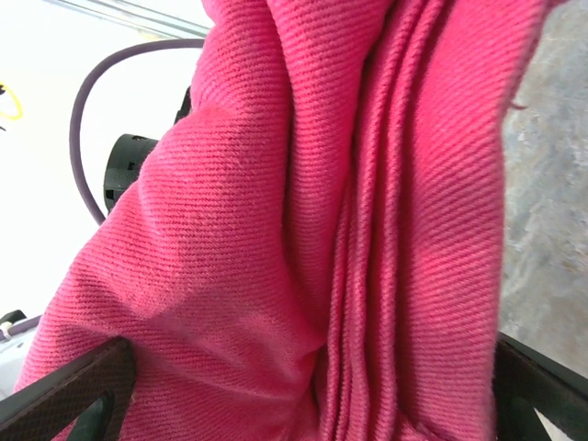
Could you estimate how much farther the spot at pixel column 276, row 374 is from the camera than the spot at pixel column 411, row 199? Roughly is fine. 0.02 m
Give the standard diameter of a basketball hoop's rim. A standard basketball rim is 18 inches, or about 46 centimetres, in diameter.
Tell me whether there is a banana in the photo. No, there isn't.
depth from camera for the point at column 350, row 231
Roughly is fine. 0.08 m
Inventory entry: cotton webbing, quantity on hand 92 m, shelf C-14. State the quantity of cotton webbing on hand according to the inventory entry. The entry lists 92 m of cotton webbing on hand.
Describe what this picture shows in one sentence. A piece of bright pinkish-red ribbed fabric hangs in folds close to the camera, with dark gripper fingers at the lower corners, a mottled grey surface on the right, and a white background with a dark cable on the left.
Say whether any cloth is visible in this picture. Yes, a piece of cloth fills much of the view.
